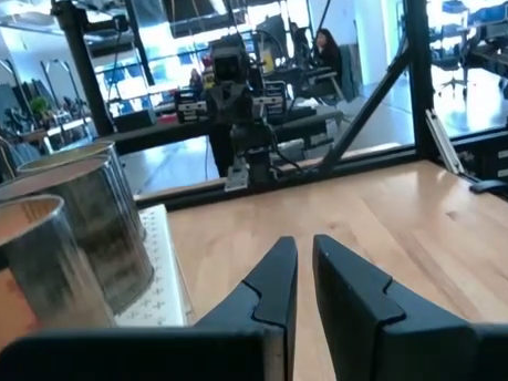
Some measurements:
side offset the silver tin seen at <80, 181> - 11.5 cm to the left
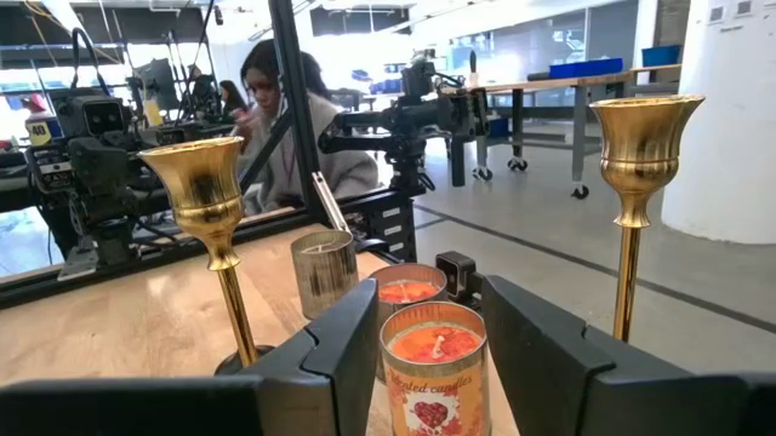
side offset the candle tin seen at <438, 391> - 2.0 cm to the right
